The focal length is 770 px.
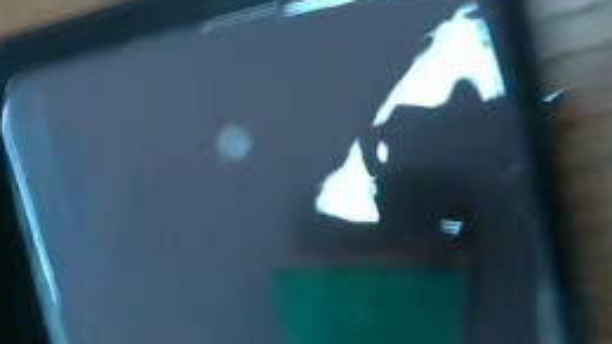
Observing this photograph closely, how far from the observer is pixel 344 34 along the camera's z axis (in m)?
0.23

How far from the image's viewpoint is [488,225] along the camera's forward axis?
22.9cm

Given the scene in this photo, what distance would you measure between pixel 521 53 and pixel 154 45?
112 millimetres

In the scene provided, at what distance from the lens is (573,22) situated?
0.22 meters

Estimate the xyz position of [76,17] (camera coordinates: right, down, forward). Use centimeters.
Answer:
(-7.7, -5.2, 25.1)

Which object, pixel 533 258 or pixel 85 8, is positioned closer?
pixel 533 258

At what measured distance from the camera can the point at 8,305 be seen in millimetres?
257

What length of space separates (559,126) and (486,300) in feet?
0.18

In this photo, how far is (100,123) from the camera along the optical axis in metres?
0.26

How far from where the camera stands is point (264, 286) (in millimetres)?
250

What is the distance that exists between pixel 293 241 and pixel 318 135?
3.5cm

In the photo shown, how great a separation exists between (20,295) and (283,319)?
0.10m

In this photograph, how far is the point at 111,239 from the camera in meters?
0.26

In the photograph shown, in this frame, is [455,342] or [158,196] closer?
[455,342]

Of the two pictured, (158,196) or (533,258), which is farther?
(158,196)

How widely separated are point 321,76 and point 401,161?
0.115 ft

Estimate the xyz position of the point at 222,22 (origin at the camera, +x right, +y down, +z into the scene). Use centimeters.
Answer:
(-2.7, -4.7, 23.9)

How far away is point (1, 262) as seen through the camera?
25.6 centimetres

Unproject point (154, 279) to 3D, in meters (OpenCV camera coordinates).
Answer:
(-0.053, 0.037, 0.260)

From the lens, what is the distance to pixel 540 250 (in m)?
0.23

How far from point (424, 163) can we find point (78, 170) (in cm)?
11.8
